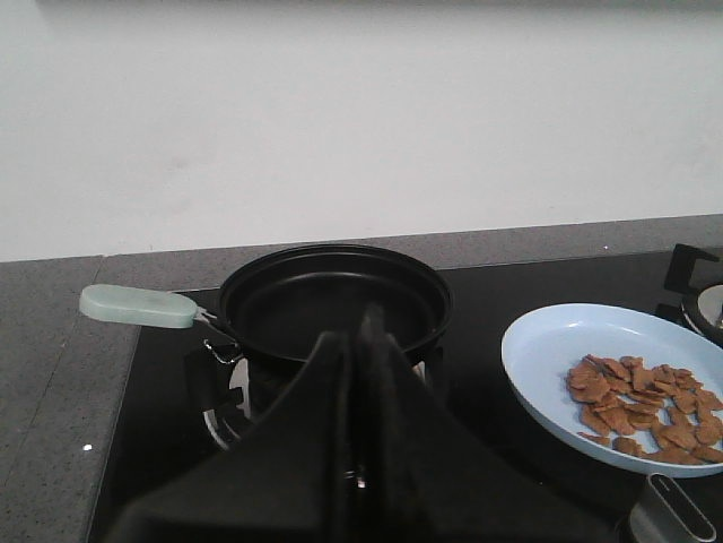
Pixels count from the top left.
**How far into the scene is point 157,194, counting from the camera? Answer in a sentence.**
In camera coordinates, point 157,194 has a depth of 61 cm.

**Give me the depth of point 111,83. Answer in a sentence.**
From where the picture was taken, point 111,83 is about 55 cm away.

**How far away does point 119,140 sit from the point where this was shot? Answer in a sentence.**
The depth of point 119,140 is 58 cm.

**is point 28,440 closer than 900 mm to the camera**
yes

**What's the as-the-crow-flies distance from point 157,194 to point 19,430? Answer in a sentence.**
The distance separating point 157,194 and point 19,430 is roughly 29 cm.

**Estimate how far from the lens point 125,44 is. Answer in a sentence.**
The range from the camera to point 125,44 is 54 cm.

